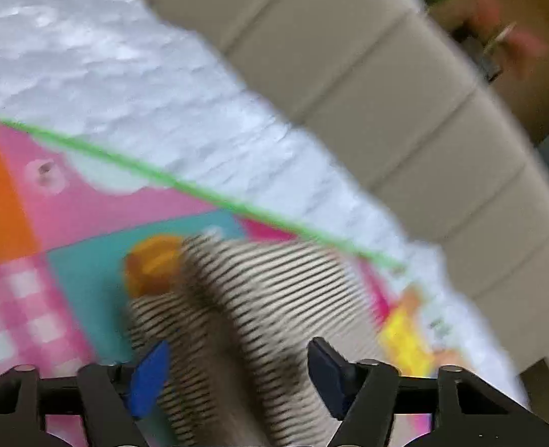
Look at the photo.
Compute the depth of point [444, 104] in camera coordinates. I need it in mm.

The camera is 616 mm from point [444, 104].

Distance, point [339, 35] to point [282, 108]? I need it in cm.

It comes to 17.1 cm.

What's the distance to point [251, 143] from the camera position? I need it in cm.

The camera is 48.9 cm from point [251, 143].

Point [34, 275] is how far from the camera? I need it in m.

I'd estimate 0.168 m.

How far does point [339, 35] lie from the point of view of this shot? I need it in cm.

Close to 59.7 cm.

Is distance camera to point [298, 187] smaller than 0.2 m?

No.

